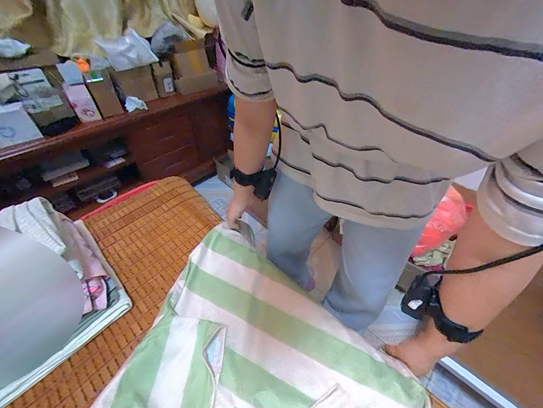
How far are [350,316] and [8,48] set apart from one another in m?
1.361

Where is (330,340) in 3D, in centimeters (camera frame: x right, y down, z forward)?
(11.4, 26.3, 44.5)

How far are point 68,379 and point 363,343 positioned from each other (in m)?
0.527

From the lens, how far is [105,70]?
93.8 centimetres

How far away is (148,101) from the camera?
106.1 cm

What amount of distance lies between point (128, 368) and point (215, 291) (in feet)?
0.616

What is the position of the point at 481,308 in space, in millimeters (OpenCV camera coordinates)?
(274, 136, 301)

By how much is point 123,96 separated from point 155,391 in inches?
42.87

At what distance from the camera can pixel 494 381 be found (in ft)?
2.843

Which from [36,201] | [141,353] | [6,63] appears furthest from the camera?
[6,63]

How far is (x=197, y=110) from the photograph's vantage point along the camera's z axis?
1.262m

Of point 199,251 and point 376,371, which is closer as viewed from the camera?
point 376,371

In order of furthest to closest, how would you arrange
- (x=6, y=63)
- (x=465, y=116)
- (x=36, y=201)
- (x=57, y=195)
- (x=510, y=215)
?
(x=57, y=195) → (x=6, y=63) → (x=36, y=201) → (x=510, y=215) → (x=465, y=116)

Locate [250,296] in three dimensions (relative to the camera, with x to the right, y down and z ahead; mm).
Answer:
(-46, 201, 500)

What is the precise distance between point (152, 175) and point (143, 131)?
0.813 ft

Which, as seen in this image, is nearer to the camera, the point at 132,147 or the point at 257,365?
the point at 257,365

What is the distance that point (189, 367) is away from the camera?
0.406 meters

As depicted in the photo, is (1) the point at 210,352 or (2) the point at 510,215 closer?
(2) the point at 510,215

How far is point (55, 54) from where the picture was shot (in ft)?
2.926

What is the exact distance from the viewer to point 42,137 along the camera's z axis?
2.772 ft

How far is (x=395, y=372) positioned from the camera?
15.91 inches

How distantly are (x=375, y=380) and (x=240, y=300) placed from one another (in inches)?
11.05

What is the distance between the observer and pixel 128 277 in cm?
53.2
